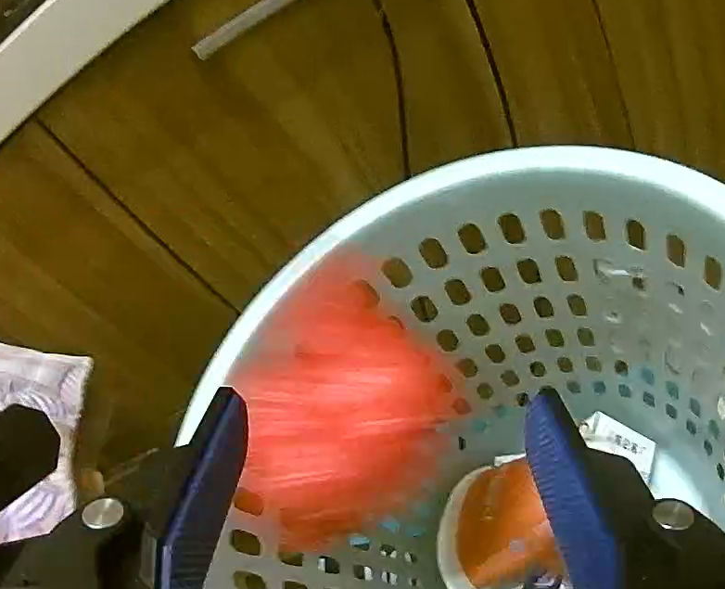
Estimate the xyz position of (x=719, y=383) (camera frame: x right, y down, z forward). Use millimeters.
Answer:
(172, 45, 235)

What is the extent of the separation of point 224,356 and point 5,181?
26.1 cm

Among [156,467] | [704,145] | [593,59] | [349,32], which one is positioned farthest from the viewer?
[704,145]

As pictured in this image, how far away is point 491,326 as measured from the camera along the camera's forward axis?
1.036 ft

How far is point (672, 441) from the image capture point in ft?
1.109

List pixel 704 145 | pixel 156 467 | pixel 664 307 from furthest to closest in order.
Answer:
pixel 704 145 > pixel 664 307 > pixel 156 467

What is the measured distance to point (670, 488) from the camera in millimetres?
336

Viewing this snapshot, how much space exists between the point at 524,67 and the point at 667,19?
135 mm

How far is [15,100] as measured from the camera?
0.318 meters

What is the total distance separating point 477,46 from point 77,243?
1.144 feet

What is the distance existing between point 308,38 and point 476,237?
7.32 inches

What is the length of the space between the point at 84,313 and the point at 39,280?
0.055 meters

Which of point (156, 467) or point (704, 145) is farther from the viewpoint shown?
point (704, 145)

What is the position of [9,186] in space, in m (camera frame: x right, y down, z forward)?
(-0.272, -0.079, 0.373)

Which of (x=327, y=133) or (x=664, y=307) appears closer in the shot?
(x=664, y=307)

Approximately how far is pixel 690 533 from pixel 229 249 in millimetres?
434

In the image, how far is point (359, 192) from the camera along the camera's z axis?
0.450m

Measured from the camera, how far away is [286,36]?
0.347 meters

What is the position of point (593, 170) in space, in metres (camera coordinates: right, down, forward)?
(0.093, -0.050, 0.214)

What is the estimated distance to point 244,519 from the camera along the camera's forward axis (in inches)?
9.47

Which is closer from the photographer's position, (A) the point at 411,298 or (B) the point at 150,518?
(B) the point at 150,518

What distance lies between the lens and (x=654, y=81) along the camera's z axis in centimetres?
42.0

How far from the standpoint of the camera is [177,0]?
31.2 centimetres
